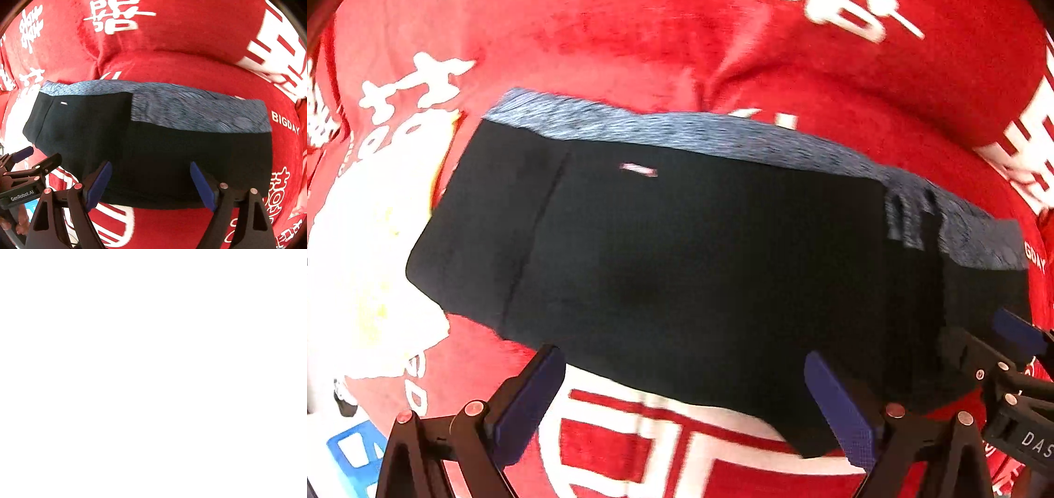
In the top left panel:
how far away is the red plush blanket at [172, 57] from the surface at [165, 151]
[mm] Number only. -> 205
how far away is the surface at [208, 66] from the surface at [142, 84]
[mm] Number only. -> 155
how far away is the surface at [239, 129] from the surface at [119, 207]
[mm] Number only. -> 217
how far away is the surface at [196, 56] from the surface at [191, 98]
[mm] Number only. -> 135
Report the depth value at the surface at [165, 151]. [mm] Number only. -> 142
